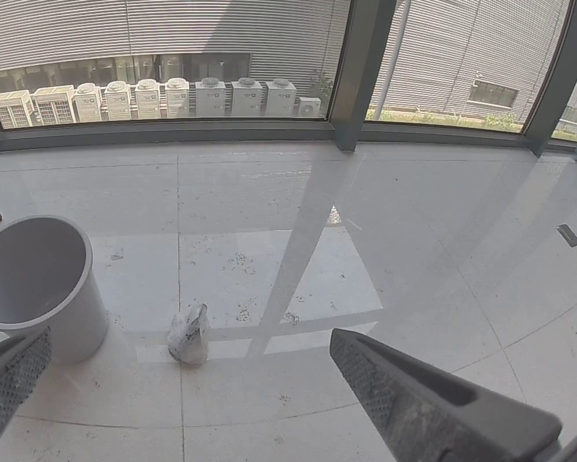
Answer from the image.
point <324, 128> range from camera ... 120.0 cm
point <192, 300> depth (from camera) ... 65.6 cm
camera-to-point <177, 362> distance ... 55.8 cm
closest between point <103, 226> and point <421, 116> ... point <103, 226>
camera range to point <452, 65> ... 124.5 cm
point <439, 35> z-depth ... 112.1 cm
point <103, 226>–point <324, 128> distance ... 90.9 cm
